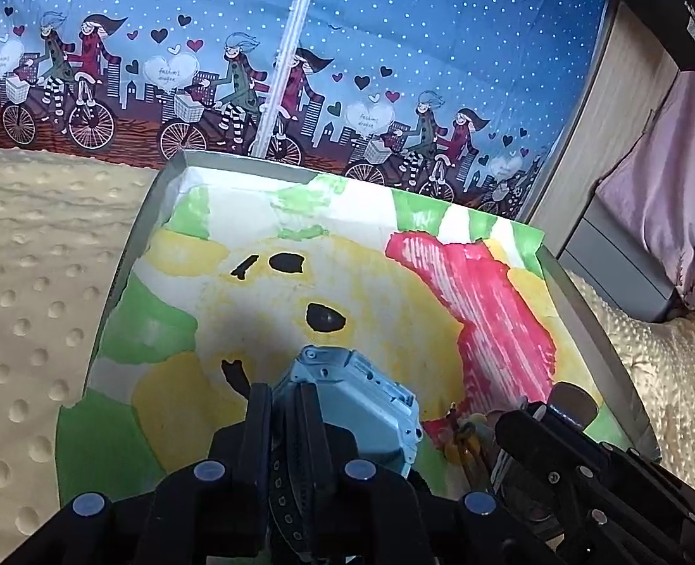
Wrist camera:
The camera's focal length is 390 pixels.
Which of these two is further from the camera: point x=188, y=175, point x=543, y=490?
=> point x=188, y=175
Which of these two is further from the camera: point x=454, y=377, point x=285, y=508?
=> point x=454, y=377
Which of these two is further from the camera: point x=108, y=200, point x=400, y=139?
=> point x=400, y=139
For the log: distance between point x=543, y=490 and point x=454, y=377 (cm)? No need to be exact.
=> 9 cm
How far is point x=28, y=322 from me, looking through this camera (cm)? No need to be exact.
=> 14 cm
How much distance lies between point x=400, y=139 and point x=108, y=200, point to point (cm)? No need to be exact.
=> 63 cm
I'm wondering how far point x=285, y=508 is from point x=188, y=175. (Unit: cm) No need to be exact.
=> 22 cm
